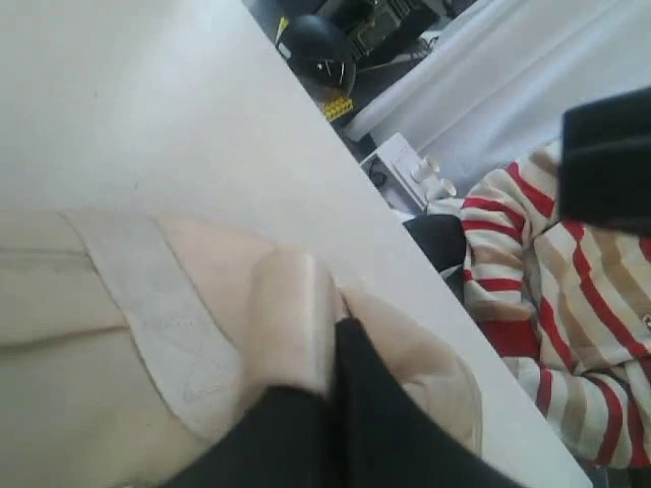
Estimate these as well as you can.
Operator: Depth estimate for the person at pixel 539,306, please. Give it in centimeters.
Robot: 84
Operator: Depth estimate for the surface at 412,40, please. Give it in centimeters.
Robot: 240
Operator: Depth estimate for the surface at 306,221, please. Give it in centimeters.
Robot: 43
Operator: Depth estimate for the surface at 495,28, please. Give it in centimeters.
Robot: 179
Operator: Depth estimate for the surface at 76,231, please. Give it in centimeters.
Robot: 28
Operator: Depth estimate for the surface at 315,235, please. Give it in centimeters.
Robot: 43
